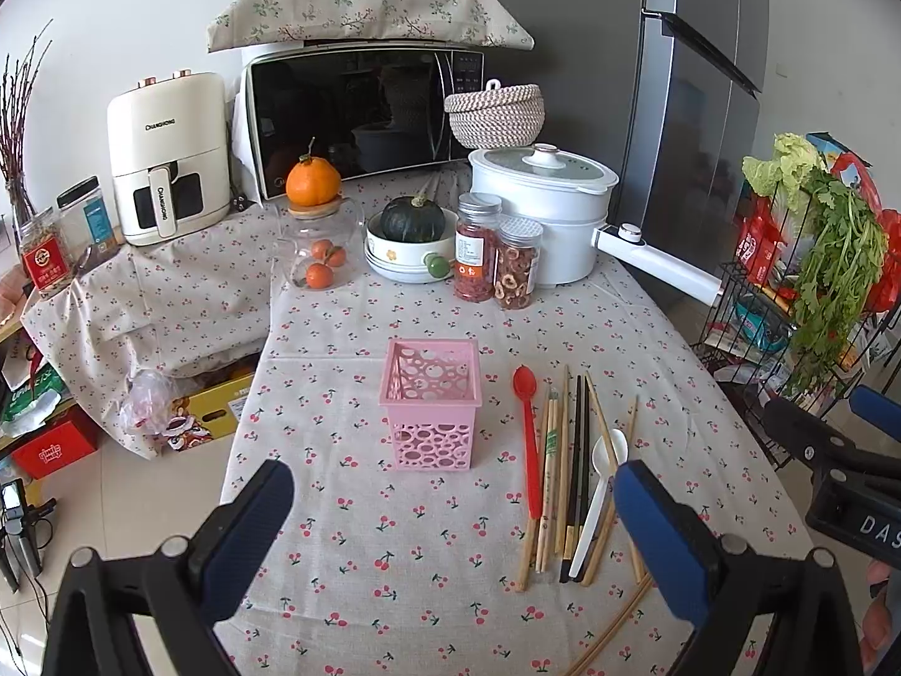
Question: In a horizontally mirrored copy of this shot, the squash sits on which side of the white spoon near 603,477, right or left?
A. right
B. left
Answer: A. right

Question: If someone viewed this photo upside down, would the squash look lower than the white spoon near 603,477 to them?
A. no
B. yes
Answer: B. yes

Question: Measuring horizontal pixel position from the image's left edge, is the white spoon near 603,477 nearer to that edge than the squash?
A. yes
B. no
Answer: B. no

Question: If a lamp at the camera lit two equally pale objects, which would get more light, the red spoon near 529,438 or the squash?
A. the red spoon
B. the squash
Answer: A. the red spoon

Question: In a re-render with exponential distance fog, which would show stronger contrast, the white spoon near 603,477 or the squash?
A. the squash
B. the white spoon
Answer: B. the white spoon

